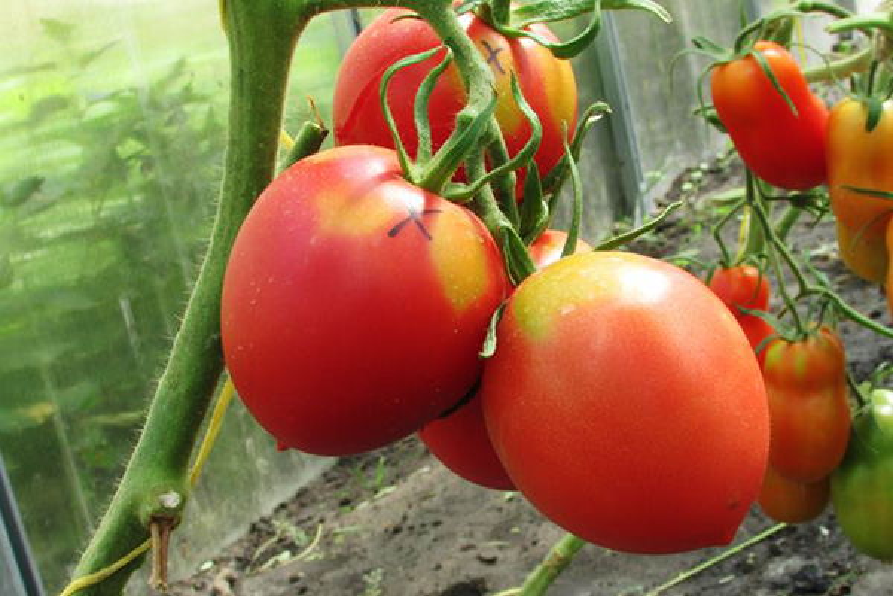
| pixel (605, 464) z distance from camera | 43 cm. |
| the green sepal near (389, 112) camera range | 45 cm. |
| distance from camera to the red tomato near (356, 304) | 43 cm. |
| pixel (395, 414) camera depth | 44 cm. |
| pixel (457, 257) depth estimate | 44 cm. |
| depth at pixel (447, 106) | 49 cm. |
